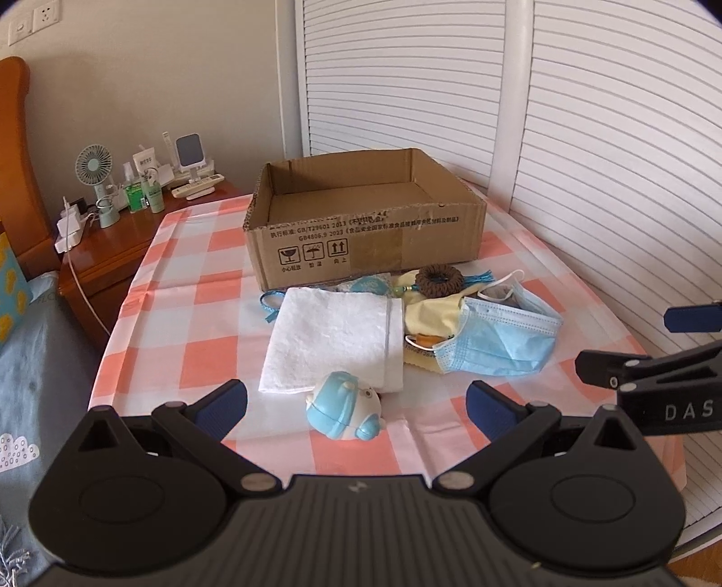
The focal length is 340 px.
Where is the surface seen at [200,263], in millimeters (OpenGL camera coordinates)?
(-204, 53, -404)

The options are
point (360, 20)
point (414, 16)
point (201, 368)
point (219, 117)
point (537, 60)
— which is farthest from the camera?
point (219, 117)

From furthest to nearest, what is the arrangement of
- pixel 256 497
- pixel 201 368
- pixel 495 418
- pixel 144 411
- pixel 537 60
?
pixel 537 60, pixel 201 368, pixel 144 411, pixel 495 418, pixel 256 497

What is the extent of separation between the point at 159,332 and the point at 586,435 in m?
0.361

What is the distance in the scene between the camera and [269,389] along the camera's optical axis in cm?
25.6

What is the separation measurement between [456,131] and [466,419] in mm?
571

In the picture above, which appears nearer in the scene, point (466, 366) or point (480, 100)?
point (466, 366)

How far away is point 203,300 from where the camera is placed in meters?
0.347

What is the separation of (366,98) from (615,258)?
68.0 cm

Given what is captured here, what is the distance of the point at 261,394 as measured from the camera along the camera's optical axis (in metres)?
0.257

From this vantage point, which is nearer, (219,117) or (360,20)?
(360,20)

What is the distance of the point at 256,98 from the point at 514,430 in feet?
3.762

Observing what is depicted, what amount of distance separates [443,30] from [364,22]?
252mm

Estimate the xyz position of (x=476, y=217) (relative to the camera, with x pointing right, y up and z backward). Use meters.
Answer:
(0.129, 0.093, -0.338)

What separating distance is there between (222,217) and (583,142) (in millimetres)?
573

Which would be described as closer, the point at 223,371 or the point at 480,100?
the point at 223,371

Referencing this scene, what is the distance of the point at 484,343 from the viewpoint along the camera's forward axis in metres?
0.255

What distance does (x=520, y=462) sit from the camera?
67mm

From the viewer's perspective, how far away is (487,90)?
0.486 metres

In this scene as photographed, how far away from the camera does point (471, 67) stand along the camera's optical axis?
481 mm

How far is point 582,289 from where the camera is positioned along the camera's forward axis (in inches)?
13.39

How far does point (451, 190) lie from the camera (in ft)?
1.360

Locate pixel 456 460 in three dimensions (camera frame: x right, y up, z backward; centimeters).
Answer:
(6.9, -10.8, -20.7)
